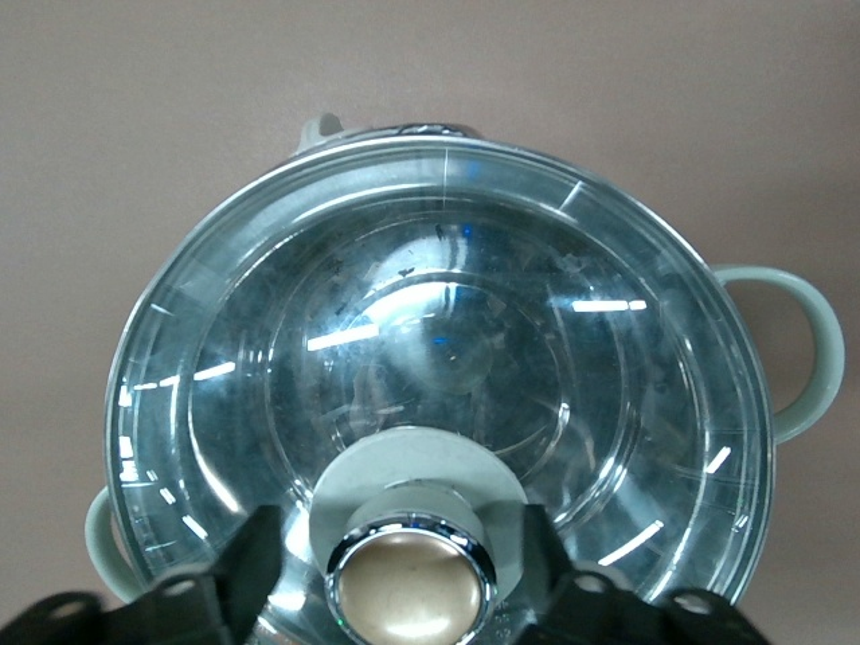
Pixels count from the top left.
Suppose the left side of the image were blacked out. Would the loop handle at (828, 352) be hidden? Return JSON.
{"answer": "no"}
Would a block dropped immediately to the image-right of the loop handle at (828, 352) crowd the space between the loop handle at (828, 352) and the lid at (444, 309)? Return JSON.
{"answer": "no"}
